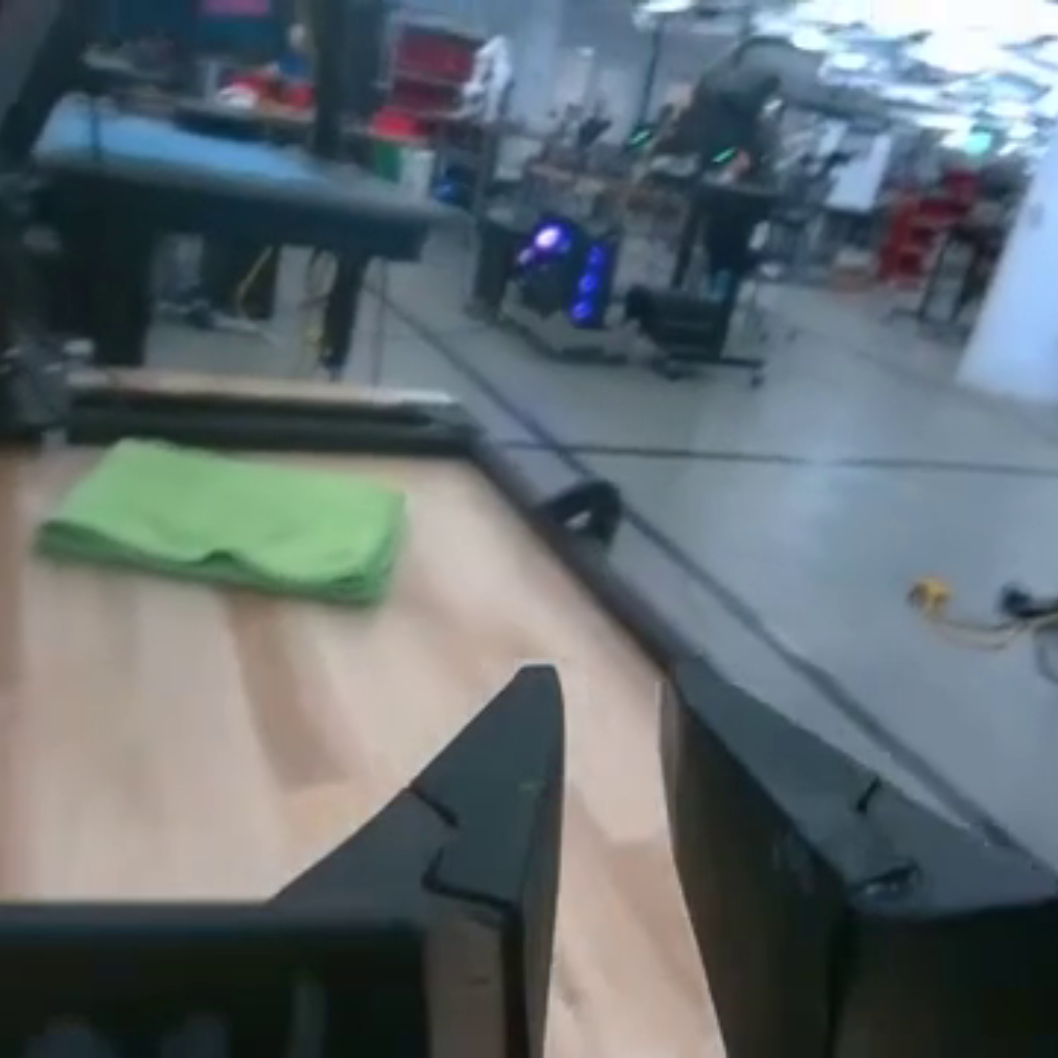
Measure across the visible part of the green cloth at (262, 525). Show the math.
Actual span: about 19.2 cm
Opposite edges: (70, 494), (398, 547)
Apparent span = sqrt((398 - 70)^2 + (547 - 494)^2) = 332 px
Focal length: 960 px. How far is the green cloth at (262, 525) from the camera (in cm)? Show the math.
Depth = focal length * actual span / apparent span = 960 * 19.2 / 332 = 55.5 cm
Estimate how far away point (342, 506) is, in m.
0.625
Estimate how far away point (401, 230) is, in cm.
113.4
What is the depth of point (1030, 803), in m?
2.081
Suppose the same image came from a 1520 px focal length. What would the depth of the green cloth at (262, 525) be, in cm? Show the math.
Depth = focal length * actual span / apparent span = 1520 * 19.2 / 332 = 87.9 cm
